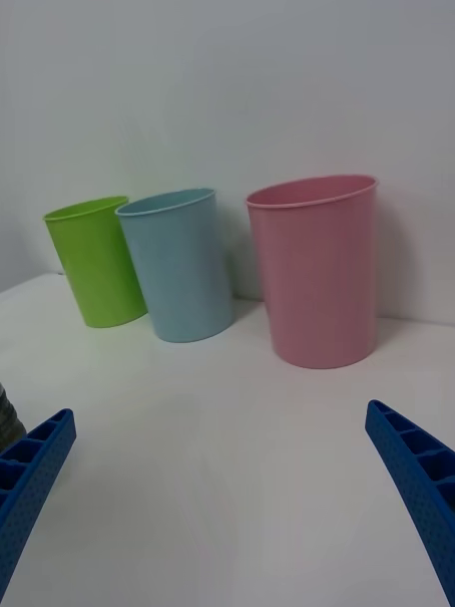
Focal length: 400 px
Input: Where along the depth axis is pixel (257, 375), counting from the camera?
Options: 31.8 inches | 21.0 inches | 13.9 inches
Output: 21.0 inches
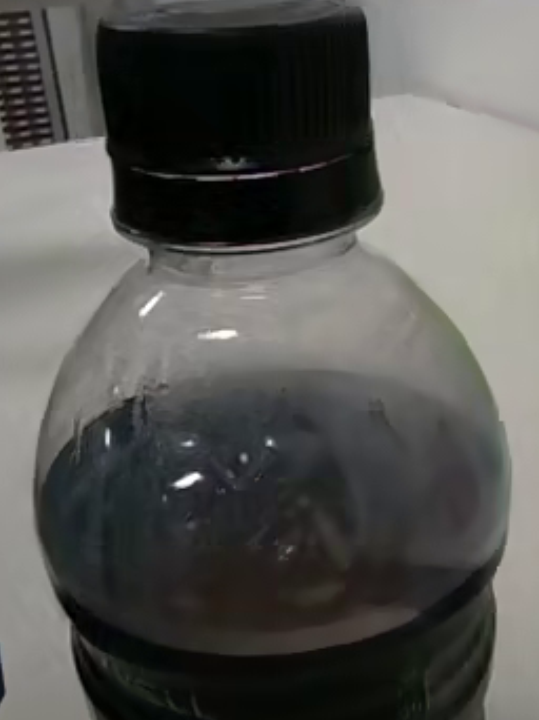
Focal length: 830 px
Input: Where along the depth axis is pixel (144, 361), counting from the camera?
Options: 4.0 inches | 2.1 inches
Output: 4.0 inches
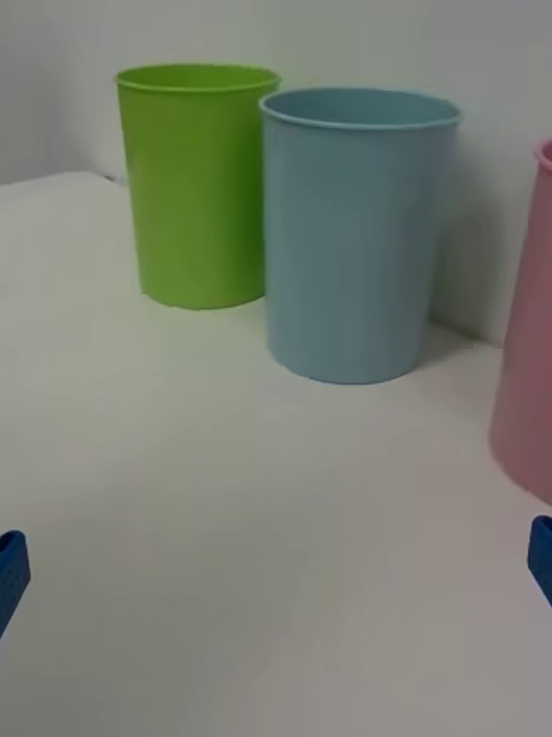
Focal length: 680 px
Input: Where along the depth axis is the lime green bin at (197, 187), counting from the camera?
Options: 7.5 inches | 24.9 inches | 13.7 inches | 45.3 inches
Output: 24.9 inches
